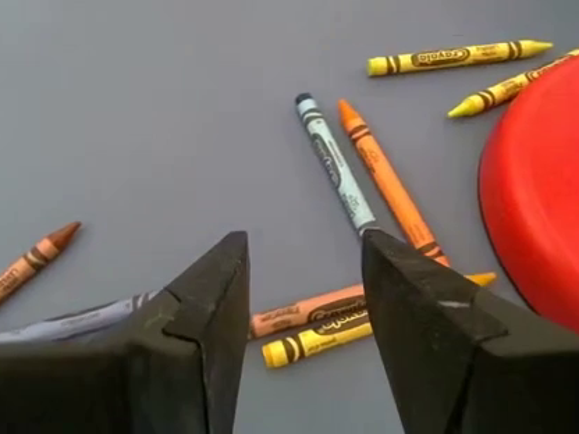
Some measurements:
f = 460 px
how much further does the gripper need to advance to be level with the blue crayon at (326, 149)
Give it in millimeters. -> Close to 96mm.
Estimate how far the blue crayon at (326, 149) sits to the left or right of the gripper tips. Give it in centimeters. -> About 1.7cm right, I think.
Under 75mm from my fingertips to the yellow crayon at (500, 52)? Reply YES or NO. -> NO
